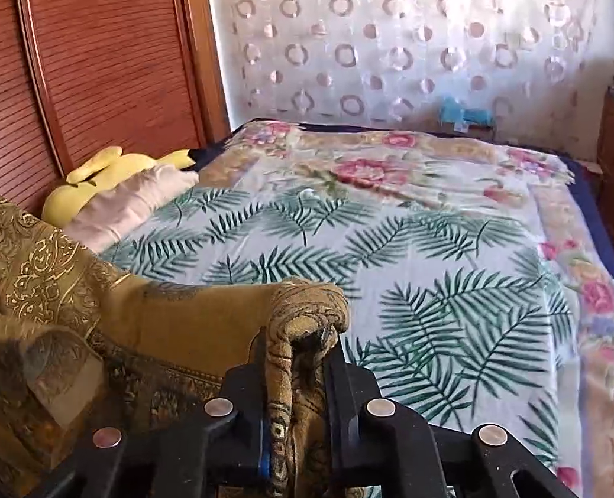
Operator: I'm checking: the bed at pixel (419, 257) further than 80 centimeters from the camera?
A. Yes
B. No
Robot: B. No
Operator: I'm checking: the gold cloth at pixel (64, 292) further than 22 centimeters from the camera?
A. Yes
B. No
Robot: B. No
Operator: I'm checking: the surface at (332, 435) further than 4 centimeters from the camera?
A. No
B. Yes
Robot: B. Yes
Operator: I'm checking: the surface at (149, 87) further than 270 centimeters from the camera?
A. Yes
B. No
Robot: B. No
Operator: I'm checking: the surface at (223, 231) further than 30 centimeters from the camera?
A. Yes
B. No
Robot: A. Yes
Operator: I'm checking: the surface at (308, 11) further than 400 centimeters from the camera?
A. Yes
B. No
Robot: B. No
